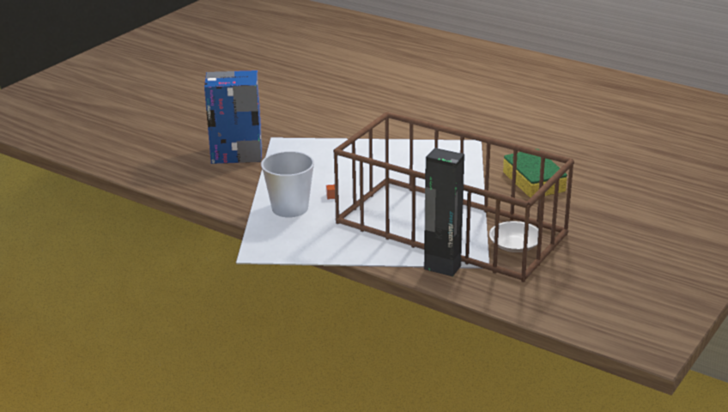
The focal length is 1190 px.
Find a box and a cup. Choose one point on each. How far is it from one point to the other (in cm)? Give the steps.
Box: at (233, 117), depth ≈ 216.9 cm
Cup: at (288, 182), depth ≈ 198.8 cm
Gap in the image plane ≈ 16.6 cm
Depth gap = 216.9 − 198.8 = 18.1 cm
Total distance = √(gap in the image plane² + depth gap²) = √(16.6² + 18.1²) = 24.6 cm
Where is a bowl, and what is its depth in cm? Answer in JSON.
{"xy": [514, 236], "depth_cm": 196.3}
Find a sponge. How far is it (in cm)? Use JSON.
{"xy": [532, 172], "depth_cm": 209.3}
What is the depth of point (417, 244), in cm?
193.4
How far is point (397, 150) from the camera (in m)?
2.247
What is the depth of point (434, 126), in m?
2.018
